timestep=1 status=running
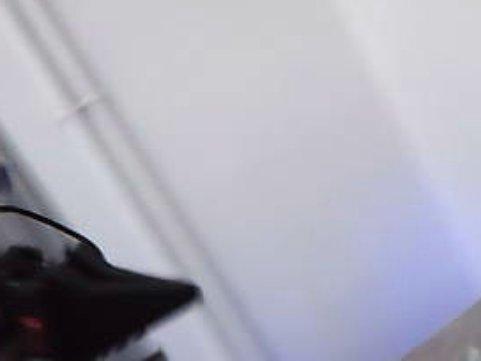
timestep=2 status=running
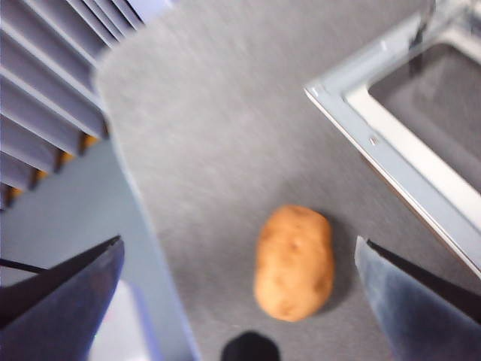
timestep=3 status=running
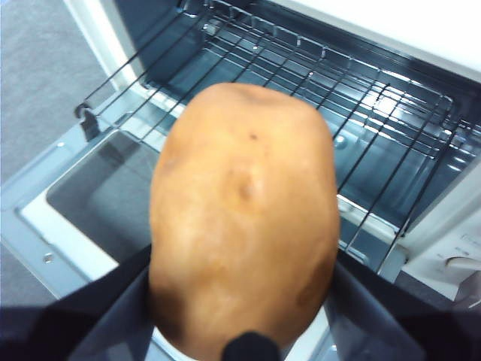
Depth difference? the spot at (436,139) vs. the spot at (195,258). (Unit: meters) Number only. 0.22
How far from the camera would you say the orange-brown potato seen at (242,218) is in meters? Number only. 0.08
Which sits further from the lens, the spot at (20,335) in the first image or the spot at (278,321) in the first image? spot at (278,321) in the first image
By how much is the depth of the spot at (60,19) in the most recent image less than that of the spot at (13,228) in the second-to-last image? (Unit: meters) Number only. 1.02
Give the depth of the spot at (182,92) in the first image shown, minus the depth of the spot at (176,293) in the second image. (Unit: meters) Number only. 1.00
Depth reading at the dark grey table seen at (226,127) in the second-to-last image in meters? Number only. 0.39
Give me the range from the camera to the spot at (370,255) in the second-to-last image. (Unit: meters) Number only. 0.12
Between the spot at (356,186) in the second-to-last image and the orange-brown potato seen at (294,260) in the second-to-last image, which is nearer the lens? orange-brown potato seen at (294,260) in the second-to-last image
